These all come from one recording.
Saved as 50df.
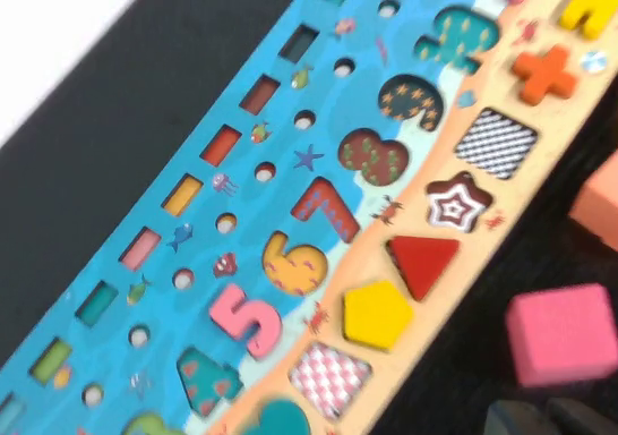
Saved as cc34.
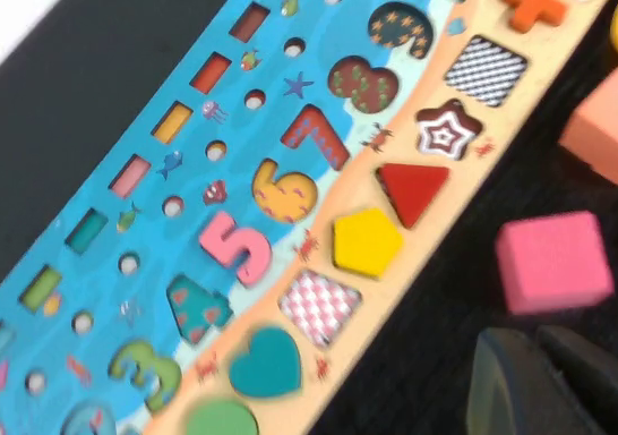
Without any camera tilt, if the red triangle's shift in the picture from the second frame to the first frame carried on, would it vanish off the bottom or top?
bottom
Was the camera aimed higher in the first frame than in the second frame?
yes
